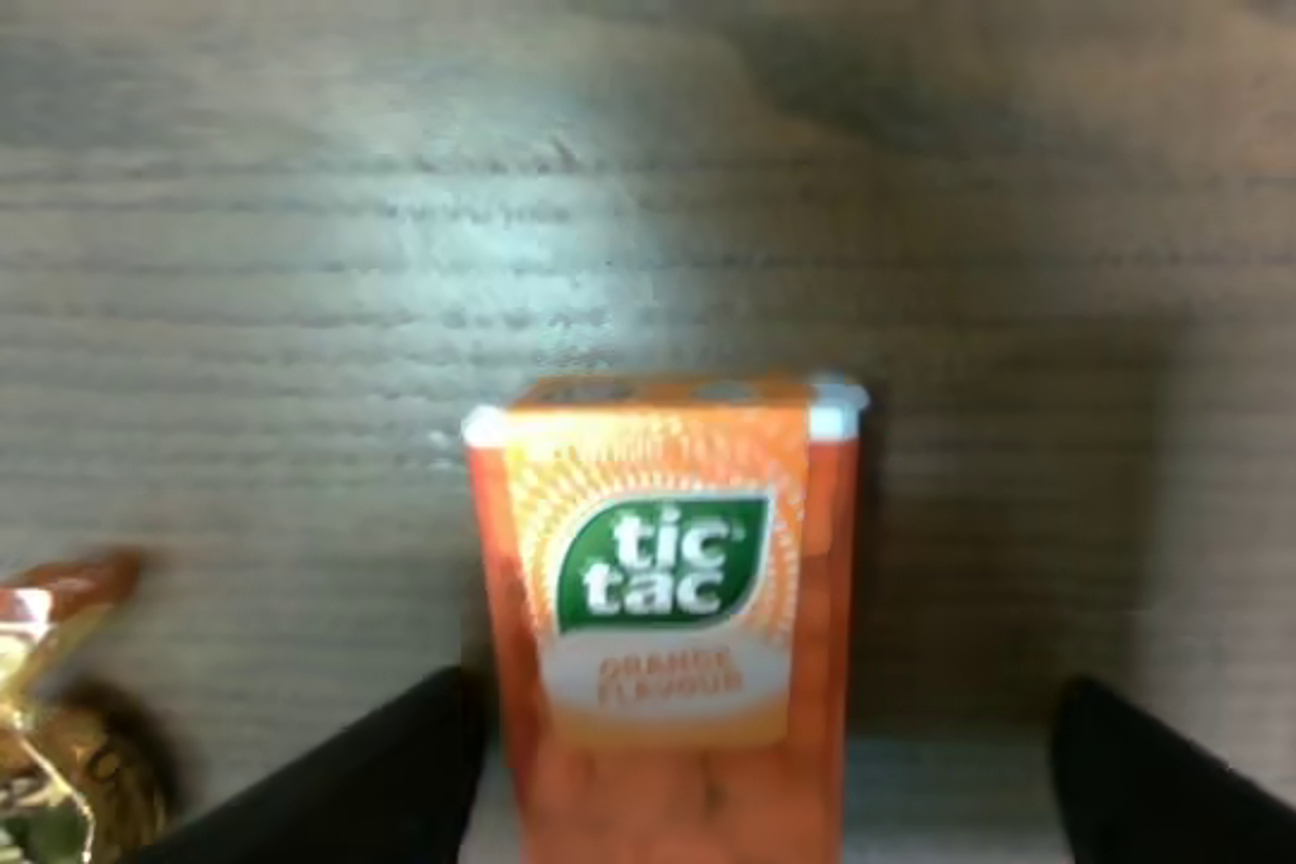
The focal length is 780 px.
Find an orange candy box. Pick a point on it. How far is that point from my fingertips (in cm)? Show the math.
Where the fingertips would meet: at (753, 722), depth ≈ 9.6 cm
Orange candy box: at (663, 483), depth ≈ 7.3 cm
Ahead = object depth - fingertip depth = 7.3 - 9.6 = -2.3 cm
Right of the fingertips ≈ -0.8 cm
Down from the fingertips ≈ -3.1 cm
Distance = √(ahead² + right² + down²) = √((-2.3)² + (-0.8)² + (-3.1)²) = 3.9 cm
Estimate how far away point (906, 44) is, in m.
0.08
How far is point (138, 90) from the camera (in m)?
0.08
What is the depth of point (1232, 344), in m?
0.09
